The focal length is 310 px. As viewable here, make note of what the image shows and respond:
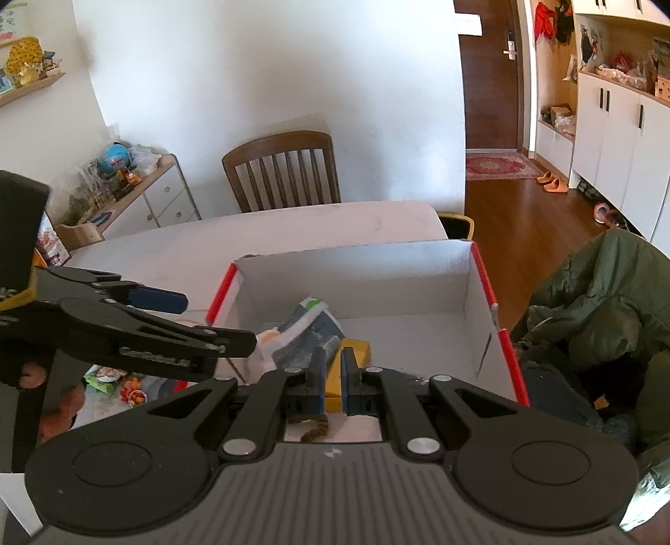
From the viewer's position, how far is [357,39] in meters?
0.907

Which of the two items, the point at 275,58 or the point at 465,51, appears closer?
the point at 275,58

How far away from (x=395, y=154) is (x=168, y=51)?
1.094m

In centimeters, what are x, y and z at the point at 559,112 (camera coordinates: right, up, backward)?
(184.2, 134.9, -176.3)

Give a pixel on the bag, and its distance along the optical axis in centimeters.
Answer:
(310, 323), 34.4 centimeters

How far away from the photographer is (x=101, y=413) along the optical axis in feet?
1.106

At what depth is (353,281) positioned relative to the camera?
363mm

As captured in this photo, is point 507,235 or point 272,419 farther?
point 507,235

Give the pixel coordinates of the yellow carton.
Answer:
(360, 350)

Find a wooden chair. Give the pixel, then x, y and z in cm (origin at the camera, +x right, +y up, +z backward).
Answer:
(284, 172), at (-19.3, 43.8, -121.8)

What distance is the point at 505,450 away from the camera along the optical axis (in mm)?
49

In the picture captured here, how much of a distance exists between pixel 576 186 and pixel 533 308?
6.638 feet

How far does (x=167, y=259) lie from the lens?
0.614m

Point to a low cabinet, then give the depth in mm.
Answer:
[159,197], 1150 mm

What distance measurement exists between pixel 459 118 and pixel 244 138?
906 mm

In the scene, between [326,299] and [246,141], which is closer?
[326,299]

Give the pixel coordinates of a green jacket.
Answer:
[607,302]

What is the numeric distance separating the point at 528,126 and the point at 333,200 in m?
2.319

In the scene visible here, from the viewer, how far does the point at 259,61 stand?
0.984 meters

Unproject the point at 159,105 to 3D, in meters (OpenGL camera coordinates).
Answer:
(-0.775, 0.784, -1.090)

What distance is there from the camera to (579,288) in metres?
0.496

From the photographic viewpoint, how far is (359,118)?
1.129 m
